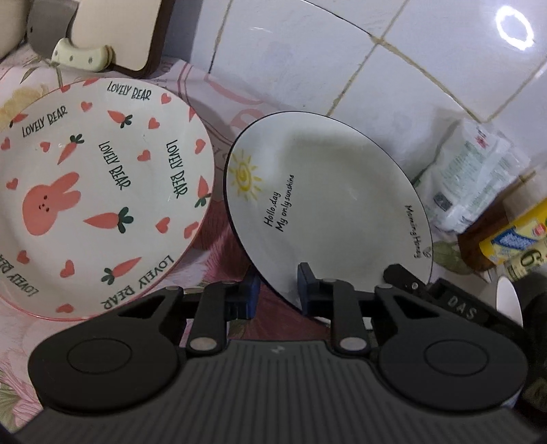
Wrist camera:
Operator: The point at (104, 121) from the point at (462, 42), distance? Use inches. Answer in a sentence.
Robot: I get 13.6 inches.
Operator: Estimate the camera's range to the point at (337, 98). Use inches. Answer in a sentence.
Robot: I'd say 10.2 inches.
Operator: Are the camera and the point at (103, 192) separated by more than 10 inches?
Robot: No
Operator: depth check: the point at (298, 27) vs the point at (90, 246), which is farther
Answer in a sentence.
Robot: The point at (298, 27) is the farther one.
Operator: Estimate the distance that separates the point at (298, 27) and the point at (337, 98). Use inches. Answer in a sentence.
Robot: I'd say 3.6 inches.
